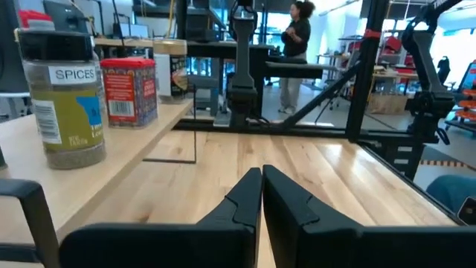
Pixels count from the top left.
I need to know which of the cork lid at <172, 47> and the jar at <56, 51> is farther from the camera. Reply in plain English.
In terms of distance to the camera, between the cork lid at <172, 47> and the jar at <56, 51> the larger belongs to the cork lid.

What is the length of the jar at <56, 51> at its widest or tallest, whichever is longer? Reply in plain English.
A ruler laid along the jar at <56, 51> would read about 106 mm.

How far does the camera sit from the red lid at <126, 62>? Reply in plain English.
From where the picture was taken, the red lid at <126, 62> is about 283 mm away.

